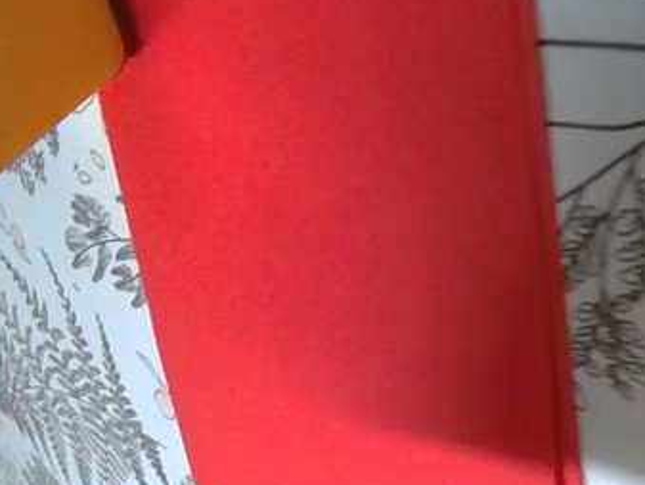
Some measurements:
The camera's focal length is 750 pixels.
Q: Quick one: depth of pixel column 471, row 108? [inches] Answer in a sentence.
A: In this image, the depth of pixel column 471, row 108 is roughly 3.2 inches.
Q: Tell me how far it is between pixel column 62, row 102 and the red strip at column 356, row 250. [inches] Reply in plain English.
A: Straight-line distance, pixel column 62, row 102 to the red strip at column 356, row 250: 2.0 inches.
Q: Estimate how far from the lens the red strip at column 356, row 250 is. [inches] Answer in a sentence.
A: Relative to the camera, the red strip at column 356, row 250 sits at a depth of 4.1 inches.
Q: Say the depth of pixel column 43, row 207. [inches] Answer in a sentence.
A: The distance from the camera to pixel column 43, row 207 is 7.7 inches.
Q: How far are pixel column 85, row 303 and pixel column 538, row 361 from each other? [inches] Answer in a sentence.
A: The Euclidean distance from pixel column 85, row 303 to pixel column 538, row 361 measures 5.6 inches.
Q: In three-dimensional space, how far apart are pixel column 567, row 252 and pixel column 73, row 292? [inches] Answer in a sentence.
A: The straight-line distance between pixel column 567, row 252 and pixel column 73, row 292 is 6.0 inches.
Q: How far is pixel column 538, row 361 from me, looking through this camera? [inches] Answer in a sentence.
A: By my estimate, pixel column 538, row 361 is 3.3 inches from the camera.
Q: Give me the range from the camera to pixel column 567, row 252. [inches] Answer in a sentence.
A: Relative to the camera, pixel column 567, row 252 sits at a depth of 3.0 inches.
